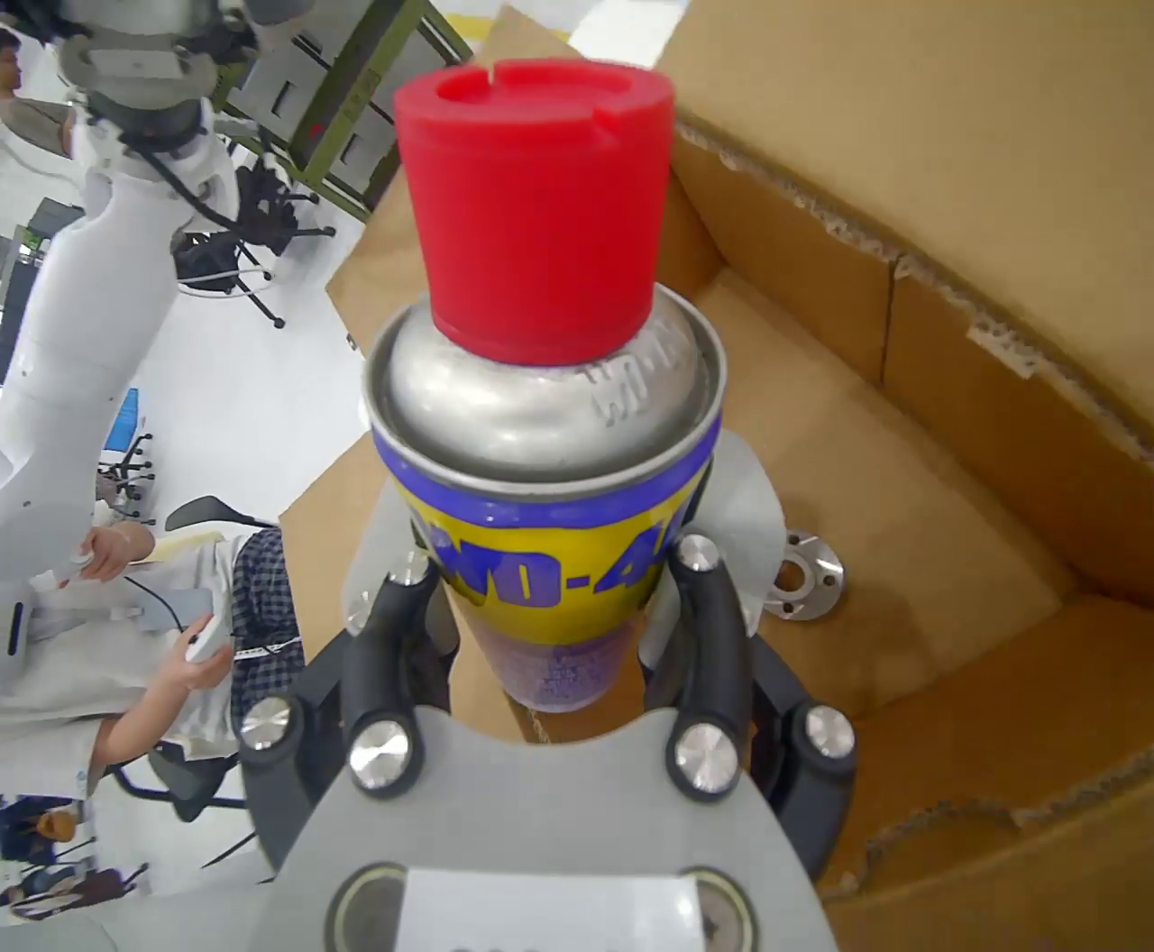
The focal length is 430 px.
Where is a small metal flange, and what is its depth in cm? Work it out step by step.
Pixel: (801, 577)
Edges: (795, 620), (822, 541)
Apparent size = sqrt((822 - 795)^2 + (620 - 541)^2) = 83 px
Actual size: about 5.2 cm
Depth = focal length * actual size / apparent size = 430 * 5.2 / 83 = 26.9 cm
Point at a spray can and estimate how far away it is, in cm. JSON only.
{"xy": [540, 450], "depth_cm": 6.6}
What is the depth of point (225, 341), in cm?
248.6
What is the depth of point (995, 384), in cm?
13.6
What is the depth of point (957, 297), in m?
0.12
